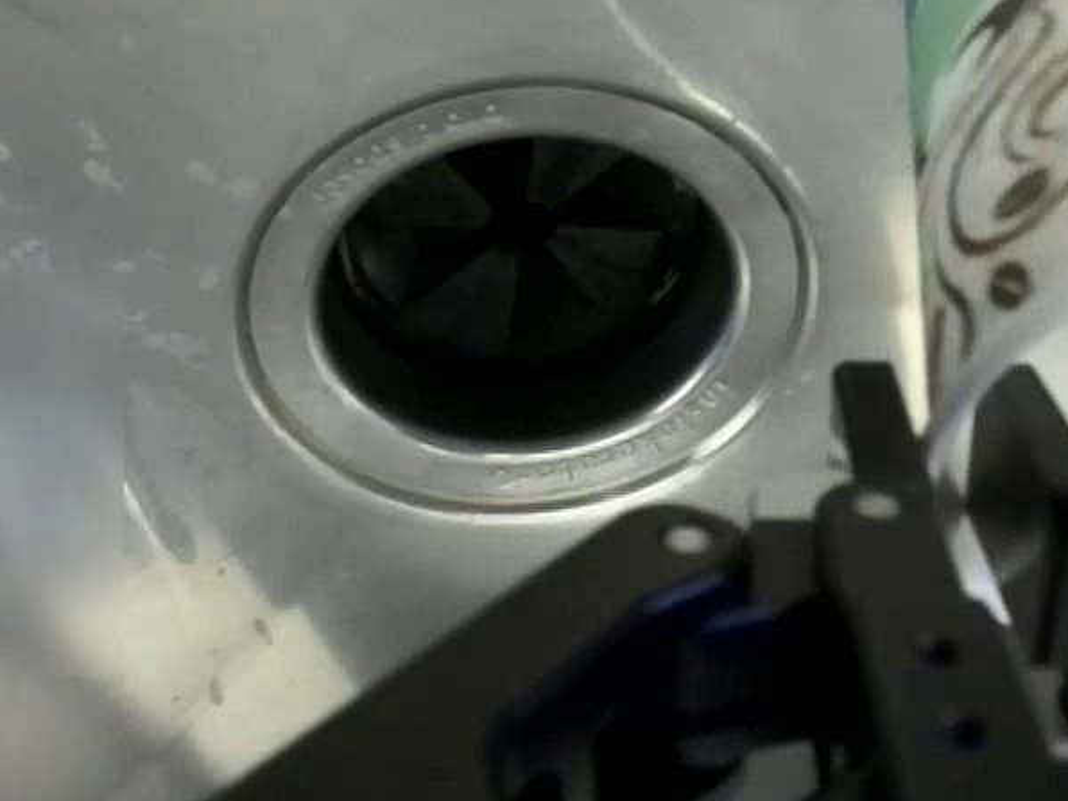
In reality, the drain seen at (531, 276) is 5 inches wide.
